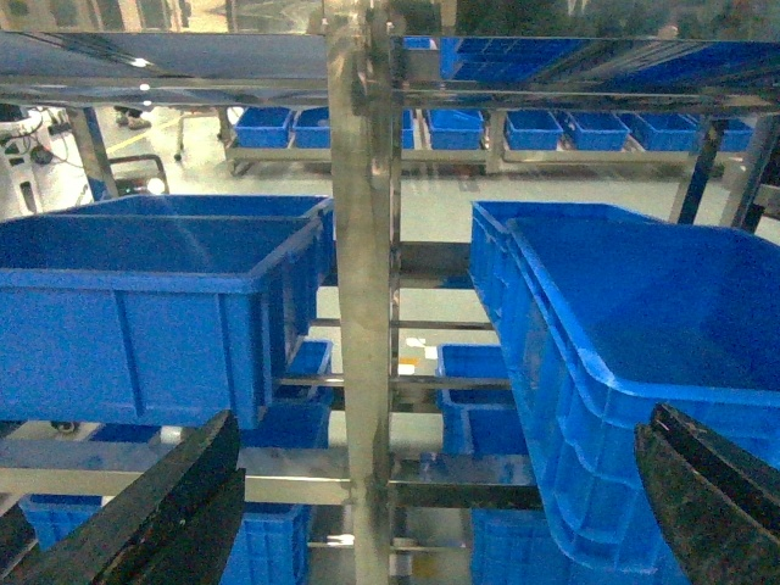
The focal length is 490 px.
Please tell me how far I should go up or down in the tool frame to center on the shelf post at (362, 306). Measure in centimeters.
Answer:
Down 11.8 centimeters.
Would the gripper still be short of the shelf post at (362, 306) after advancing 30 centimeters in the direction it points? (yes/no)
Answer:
No.
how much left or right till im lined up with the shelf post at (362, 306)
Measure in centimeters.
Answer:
Left 3.6 centimeters.
